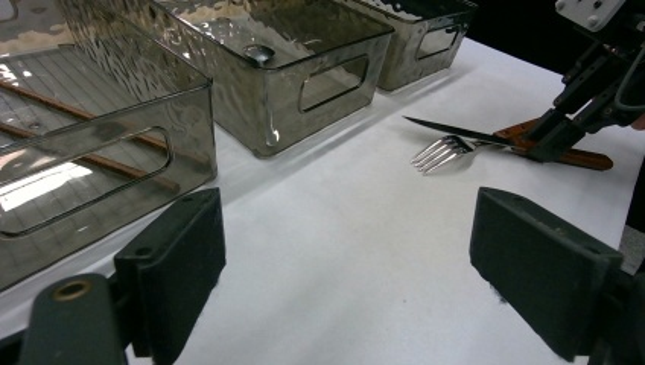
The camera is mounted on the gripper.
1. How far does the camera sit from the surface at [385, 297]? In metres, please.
~0.192 metres.
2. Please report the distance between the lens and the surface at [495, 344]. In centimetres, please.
~18.1 centimetres.
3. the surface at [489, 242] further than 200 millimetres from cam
Nope.
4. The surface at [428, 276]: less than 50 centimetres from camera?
Yep.
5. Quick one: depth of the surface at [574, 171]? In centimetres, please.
~31.0 centimetres.
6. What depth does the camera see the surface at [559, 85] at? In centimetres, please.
~44.0 centimetres.
